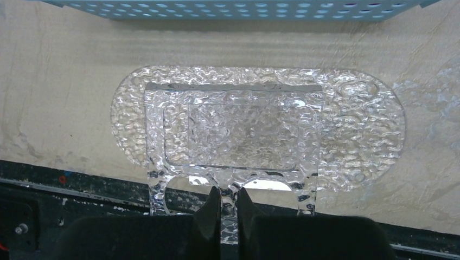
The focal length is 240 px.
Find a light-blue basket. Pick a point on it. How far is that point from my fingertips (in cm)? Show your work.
Where the fingertips would meet: at (230, 191), depth ≈ 14.6 cm
Light-blue basket: at (330, 10), depth ≈ 16.1 cm
Ahead = object depth - fingertip depth = 16.1 - 14.6 = 1.5 cm
Right of the fingertips ≈ 6.8 cm
Down from the fingertips ≈ -12.0 cm
Straight-line distance = √(ahead² + right² + down²) = √(1.5² + 6.8² + (-12.0)²) = 13.9 cm
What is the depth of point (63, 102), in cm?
26.9
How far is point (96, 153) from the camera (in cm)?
27.4
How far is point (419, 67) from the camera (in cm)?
20.1
